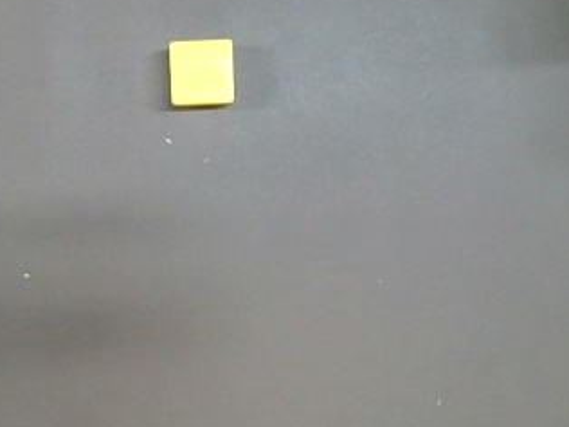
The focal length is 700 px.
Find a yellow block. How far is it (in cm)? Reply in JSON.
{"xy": [198, 62], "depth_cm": 54.7}
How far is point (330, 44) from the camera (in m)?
0.594
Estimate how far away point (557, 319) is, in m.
0.630
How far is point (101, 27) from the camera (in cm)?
59.1
